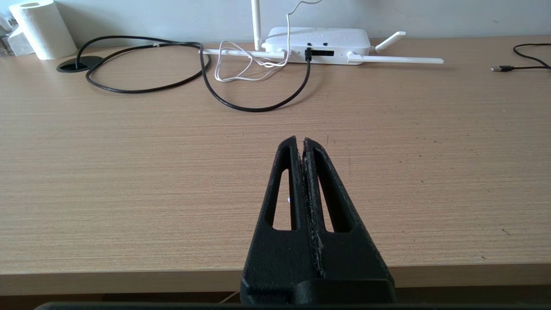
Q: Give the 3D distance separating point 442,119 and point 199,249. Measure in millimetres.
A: ~362 millimeters
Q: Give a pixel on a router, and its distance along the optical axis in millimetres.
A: 318,41, 538 millimeters
